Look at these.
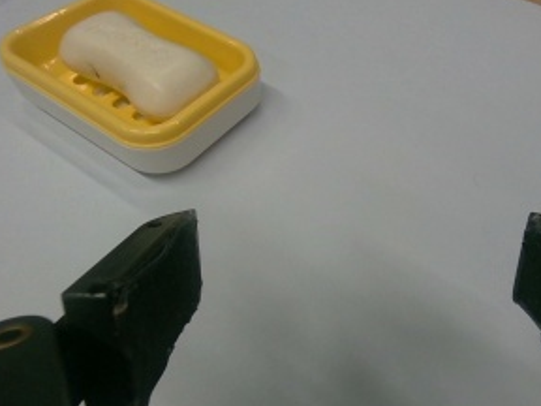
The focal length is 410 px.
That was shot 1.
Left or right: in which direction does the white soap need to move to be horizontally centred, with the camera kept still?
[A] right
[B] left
[A]
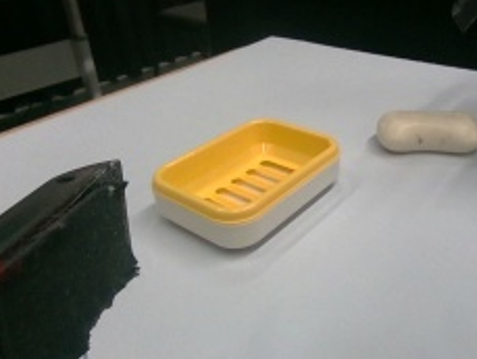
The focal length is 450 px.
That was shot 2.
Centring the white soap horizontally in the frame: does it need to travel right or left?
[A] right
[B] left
[B]
